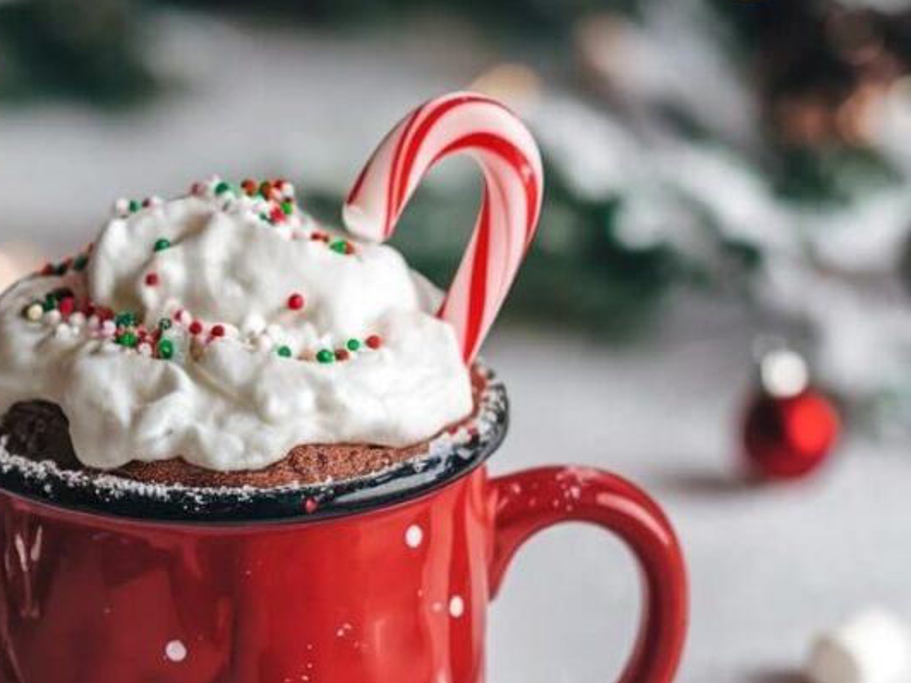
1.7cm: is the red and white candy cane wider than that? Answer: yes
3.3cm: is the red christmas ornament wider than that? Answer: no
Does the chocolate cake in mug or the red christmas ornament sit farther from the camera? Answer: red christmas ornament
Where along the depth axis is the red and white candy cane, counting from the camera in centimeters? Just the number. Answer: 53.5
